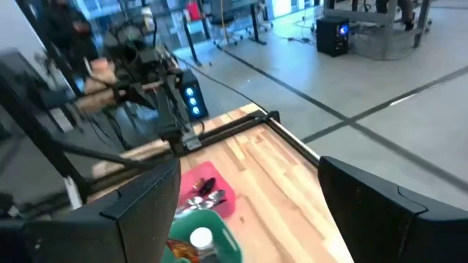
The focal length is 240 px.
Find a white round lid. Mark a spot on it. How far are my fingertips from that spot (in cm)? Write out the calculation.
Where the fingertips would meet: pixel (256, 171), depth: about 10.9 cm
White round lid: pixel (202, 234), depth: about 50.6 cm
Forward = object depth - fingertip depth = 50.6 - 10.9 = 39.7 cm
Right of the fingertips: about -7.6 cm
Down from the fingertips: about 20.4 cm
Total distance = sqrt(forward^2 + right^2 + down^2) = sqrt(39.7^2 + (-7.6)^2 + 20.4^2) = 45.3 cm
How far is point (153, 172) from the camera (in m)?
0.089
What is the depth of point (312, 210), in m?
0.625
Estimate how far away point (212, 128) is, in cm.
101.6
